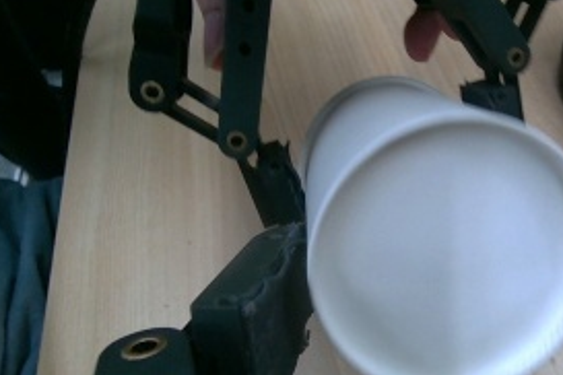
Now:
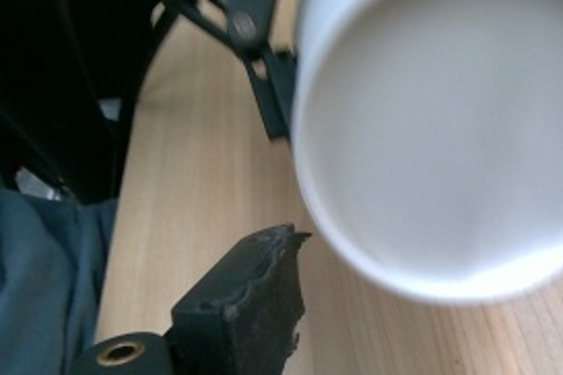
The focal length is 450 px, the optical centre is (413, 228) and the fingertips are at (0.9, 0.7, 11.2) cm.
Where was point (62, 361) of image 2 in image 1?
[3, 357]
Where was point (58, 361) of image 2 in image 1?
out of view
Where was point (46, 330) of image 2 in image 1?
out of view
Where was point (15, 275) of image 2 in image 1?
out of view
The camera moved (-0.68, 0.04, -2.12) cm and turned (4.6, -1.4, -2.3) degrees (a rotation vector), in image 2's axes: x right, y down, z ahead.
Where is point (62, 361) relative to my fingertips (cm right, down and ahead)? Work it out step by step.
Match in image 1: (3, 357)
Lens distortion: small
Corrected for the turn = (3, 357) rotated by (-4.6, 1.4, 2.3) degrees = (7, 377)
Disparity in x = 7 - 62 = -55 px
Pixels from centre = 7 - 413 = -406 px
Depth = (focal length * move right - pixels from centre * move ahead) / disparity = (450 * (-0.68) - (-406) * (-2.12)) / (-55) = (-306 - 860.72) / (-55) = -1166.72 / (-55) = 21.2 cm
Right of the camera ~ -16.7 cm
Down from the camera ~ 6.4 cm
Offset = (right, down, depth) - fingertips = (-16.7, 6.4, 21.2) - (0.9, 0.7, 11.2) = (-17.6, 5.7, 10.0) cm
Between the fingers? no
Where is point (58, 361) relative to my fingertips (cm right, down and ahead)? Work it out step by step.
Match in image 1: out of view, so can't triangulate
Depth ~ 21.8 cm
Right of the camera ~ -17.4 cm
Down from the camera ~ 6.6 cm
Offset = (right, down, depth) - fingertips = (-17.4, 6.6, 21.8) - (0.9, 0.7, 11.2) = (-18.3, 5.9, 10.6) cm
Between the fingers? no
